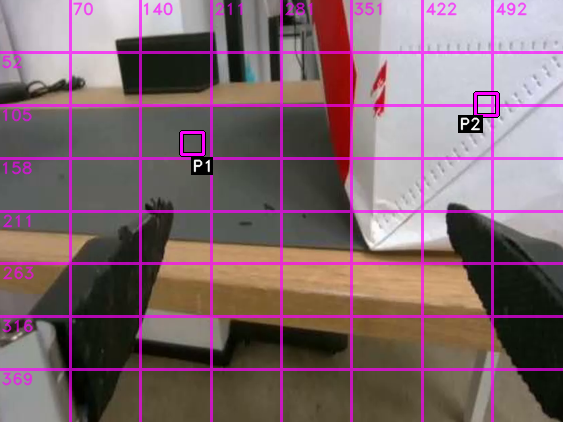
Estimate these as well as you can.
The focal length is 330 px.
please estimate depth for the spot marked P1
The distance from the camera to the spot marked P1 is 47.6 cm.
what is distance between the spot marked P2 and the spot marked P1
The distance from the spot marked P2 to the spot marked P1 is 37.6 cm.
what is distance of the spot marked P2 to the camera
Measured from the camera, the spot marked P2 is 20.2 cm away.
